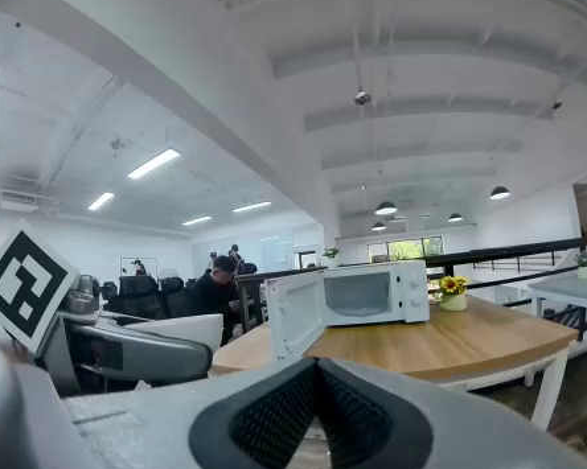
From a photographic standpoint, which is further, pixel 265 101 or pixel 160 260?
pixel 160 260

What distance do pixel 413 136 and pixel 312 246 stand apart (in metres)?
3.732

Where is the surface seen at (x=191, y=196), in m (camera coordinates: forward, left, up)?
(5.068, 2.671, 1.033)

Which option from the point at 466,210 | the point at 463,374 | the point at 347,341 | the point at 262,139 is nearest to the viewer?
the point at 463,374

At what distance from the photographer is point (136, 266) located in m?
4.631

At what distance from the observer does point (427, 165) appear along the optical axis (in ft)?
14.307

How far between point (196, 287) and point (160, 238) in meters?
4.923

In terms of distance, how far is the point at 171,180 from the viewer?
427.5 cm

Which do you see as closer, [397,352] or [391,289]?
[397,352]

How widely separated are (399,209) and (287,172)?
183.75 inches

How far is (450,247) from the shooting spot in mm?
4984

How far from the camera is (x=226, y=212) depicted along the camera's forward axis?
6051 millimetres

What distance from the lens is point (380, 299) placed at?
37.07 inches

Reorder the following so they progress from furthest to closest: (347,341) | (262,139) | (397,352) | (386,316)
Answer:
(262,139) > (386,316) > (347,341) > (397,352)

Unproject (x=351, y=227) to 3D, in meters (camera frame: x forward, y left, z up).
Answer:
(6.288, -1.841, 0.238)

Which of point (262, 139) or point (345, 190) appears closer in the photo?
point (262, 139)

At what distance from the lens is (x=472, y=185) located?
4.523 metres

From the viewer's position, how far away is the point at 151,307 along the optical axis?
1.459 meters

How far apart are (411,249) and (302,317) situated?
6.091 m

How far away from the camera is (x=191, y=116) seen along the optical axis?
133.7 cm

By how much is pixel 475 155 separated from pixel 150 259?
8.874 meters

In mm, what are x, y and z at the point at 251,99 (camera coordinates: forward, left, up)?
(1910, 450, 1386)

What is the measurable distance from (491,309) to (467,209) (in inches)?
248.89
